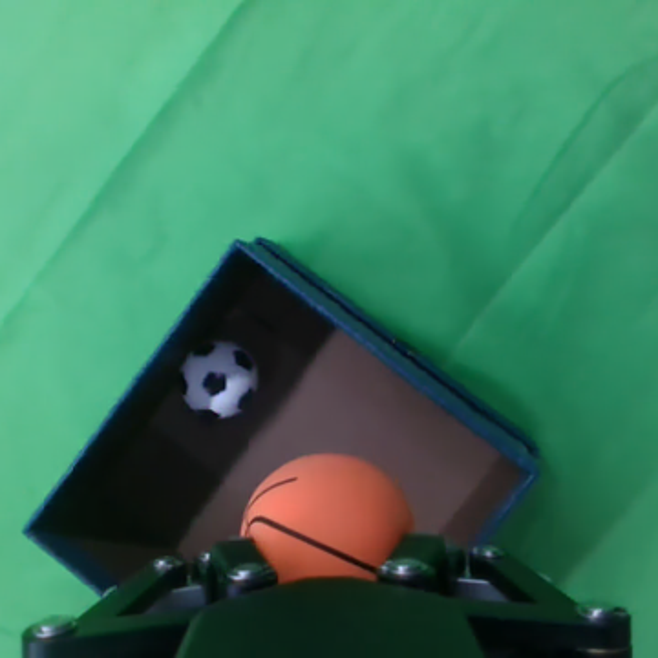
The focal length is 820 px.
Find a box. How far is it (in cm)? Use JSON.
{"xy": [355, 399], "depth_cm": 38.6}
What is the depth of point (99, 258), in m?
0.402
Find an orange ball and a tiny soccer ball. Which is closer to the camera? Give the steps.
Orange ball: pixel (326, 518), depth: about 15.5 cm
Tiny soccer ball: pixel (220, 373), depth: about 35.7 cm
Compare the depths: 15.5 < 35.7
Closer: orange ball
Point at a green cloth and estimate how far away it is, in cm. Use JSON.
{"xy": [594, 181], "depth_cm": 37.5}
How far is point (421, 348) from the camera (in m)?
0.386
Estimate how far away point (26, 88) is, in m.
0.402
